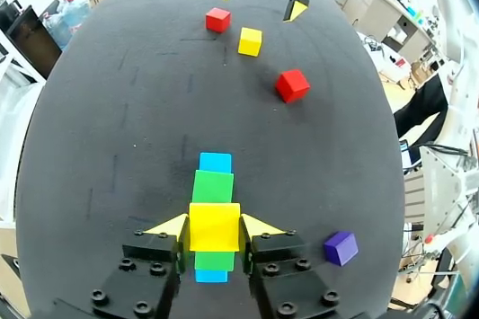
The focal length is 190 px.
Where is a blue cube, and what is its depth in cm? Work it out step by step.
Location: (217, 163)
Edges: (199, 161), (231, 163)
Size in pixels = √((231 − 199)² + (163 − 161)²) = 32 px
Physical size ≈ 3.1 cm
Distance from the camera = focal length × physical size ÷ size in pixels = 190 × 3.1 ÷ 32 = 18.4 cm
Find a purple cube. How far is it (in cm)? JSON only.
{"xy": [341, 248], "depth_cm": 15.3}
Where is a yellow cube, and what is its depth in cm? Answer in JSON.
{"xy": [214, 222], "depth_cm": 10.5}
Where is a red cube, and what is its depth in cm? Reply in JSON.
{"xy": [291, 86], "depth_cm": 21.2}
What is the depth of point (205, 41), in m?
0.27
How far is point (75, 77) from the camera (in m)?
0.25
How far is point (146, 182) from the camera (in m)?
0.20
